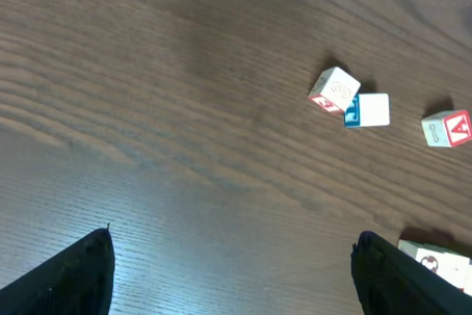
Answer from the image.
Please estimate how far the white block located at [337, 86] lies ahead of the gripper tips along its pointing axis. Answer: 222 mm.
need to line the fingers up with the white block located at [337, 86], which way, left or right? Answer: Right.
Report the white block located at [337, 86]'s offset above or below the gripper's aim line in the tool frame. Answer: 29 mm down.
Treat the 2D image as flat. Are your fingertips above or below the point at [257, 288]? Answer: Above.
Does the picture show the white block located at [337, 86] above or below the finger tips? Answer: Above.
